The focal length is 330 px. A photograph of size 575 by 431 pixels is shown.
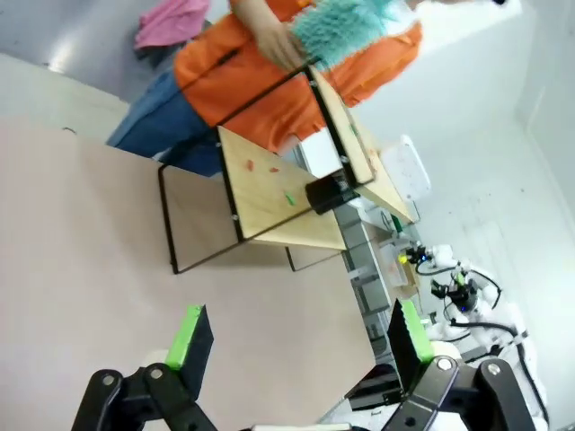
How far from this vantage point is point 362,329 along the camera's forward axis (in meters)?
1.097

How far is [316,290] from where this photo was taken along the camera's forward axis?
928 mm

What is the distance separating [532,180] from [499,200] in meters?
0.457

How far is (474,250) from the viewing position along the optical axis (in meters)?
3.199

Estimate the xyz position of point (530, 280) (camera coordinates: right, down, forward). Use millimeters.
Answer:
(2601, 651, 2780)

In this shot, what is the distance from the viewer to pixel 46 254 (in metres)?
0.336

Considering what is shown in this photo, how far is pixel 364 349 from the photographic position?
3.406 feet

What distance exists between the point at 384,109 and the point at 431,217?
4.970ft

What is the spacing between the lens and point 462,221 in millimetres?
3306

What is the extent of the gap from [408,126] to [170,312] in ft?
9.803

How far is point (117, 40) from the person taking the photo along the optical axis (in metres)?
1.473

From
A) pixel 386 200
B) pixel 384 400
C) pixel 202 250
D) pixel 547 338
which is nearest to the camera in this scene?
pixel 386 200

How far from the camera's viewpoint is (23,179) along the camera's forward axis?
0.335 metres

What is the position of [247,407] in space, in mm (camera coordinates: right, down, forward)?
(-74, 338, 519)

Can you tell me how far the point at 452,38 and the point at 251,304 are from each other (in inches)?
89.01

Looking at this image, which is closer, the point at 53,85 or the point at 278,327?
the point at 278,327

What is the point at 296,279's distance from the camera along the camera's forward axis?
0.856 meters

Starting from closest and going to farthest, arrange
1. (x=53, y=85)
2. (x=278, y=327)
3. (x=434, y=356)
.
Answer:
(x=434, y=356) → (x=278, y=327) → (x=53, y=85)

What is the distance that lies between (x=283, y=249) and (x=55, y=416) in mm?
680

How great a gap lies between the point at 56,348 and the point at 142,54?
186.5 centimetres

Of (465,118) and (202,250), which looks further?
(465,118)

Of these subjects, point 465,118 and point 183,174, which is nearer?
point 183,174

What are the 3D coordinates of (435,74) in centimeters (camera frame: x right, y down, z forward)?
(116.9, -115.5, 223.8)
